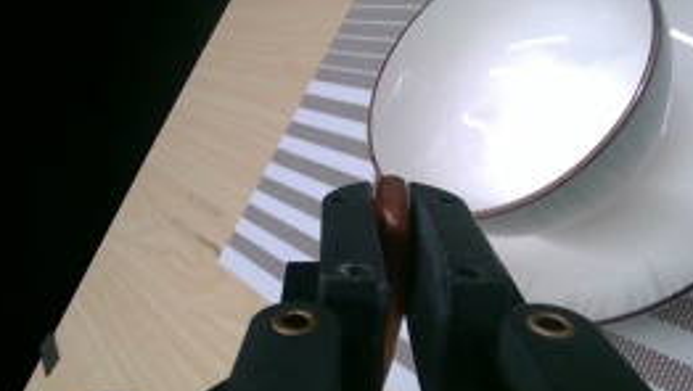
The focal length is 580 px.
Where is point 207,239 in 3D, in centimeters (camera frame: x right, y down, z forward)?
(-10.6, 3.3, 43.7)

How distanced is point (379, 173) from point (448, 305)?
0.163 m

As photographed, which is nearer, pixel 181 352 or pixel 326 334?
pixel 326 334

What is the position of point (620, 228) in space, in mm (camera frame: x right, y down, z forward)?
(108, 13, 230)

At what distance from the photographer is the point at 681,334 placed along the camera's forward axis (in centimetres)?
20.9

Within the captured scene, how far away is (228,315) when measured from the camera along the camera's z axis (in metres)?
0.386

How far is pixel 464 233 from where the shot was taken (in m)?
0.087

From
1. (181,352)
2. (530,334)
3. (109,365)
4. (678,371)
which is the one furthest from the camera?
(109,365)

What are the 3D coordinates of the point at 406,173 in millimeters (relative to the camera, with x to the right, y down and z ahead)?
(24, -9, 238)

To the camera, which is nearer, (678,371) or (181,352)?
(678,371)

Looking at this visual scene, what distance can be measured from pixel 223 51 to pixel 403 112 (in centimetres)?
33.6

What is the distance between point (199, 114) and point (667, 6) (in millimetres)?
388

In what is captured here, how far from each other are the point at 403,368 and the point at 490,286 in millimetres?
219

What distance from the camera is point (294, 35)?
465 mm

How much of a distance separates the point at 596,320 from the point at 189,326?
292mm

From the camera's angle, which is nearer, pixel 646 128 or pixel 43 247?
pixel 646 128

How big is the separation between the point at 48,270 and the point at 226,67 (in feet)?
1.806

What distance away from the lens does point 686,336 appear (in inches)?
8.17

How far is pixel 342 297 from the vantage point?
0.075m

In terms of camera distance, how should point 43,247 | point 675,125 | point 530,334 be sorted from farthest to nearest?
point 43,247
point 675,125
point 530,334

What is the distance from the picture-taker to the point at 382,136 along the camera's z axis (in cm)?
24.6

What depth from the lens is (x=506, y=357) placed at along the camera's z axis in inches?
2.63

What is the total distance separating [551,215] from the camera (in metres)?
0.196
